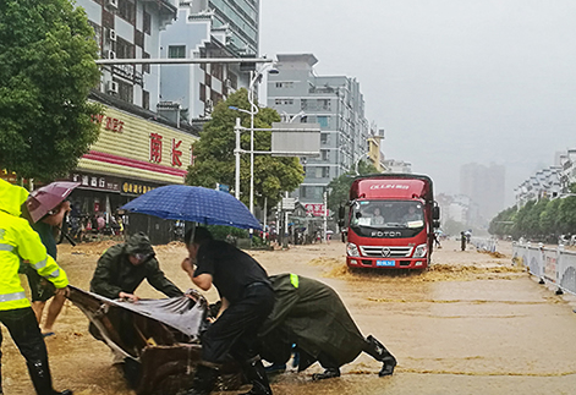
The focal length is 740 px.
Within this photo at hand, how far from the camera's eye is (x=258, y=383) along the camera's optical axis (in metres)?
5.63

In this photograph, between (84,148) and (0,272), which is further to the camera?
(84,148)

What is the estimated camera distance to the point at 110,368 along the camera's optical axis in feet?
22.3

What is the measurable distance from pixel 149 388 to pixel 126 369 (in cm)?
52

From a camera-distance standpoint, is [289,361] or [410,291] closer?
[289,361]

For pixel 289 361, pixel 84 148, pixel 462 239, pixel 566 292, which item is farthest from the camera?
pixel 462 239

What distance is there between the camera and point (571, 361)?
290 inches

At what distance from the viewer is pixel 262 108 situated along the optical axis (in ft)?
144

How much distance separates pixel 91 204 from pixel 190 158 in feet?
34.8

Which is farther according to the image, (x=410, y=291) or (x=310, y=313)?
(x=410, y=291)

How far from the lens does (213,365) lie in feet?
17.4

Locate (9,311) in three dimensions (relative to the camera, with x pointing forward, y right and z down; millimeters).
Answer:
(5168, -1911, 783)

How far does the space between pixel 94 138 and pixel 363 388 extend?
42.3ft

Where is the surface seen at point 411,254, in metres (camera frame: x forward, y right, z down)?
(19.54, 3.31, 1.54)

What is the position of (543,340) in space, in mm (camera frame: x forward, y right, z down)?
(8850, 3144, 1761)

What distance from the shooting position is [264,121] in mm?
41392

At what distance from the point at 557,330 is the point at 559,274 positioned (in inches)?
199

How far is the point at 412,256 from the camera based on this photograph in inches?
770

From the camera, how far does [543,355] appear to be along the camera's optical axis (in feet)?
25.6

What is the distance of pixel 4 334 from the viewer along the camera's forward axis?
356 inches

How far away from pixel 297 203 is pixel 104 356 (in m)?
46.3

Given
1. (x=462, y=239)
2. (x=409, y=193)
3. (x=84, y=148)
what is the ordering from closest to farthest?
(x=84, y=148) → (x=409, y=193) → (x=462, y=239)

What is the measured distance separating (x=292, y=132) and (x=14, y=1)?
19.5 meters
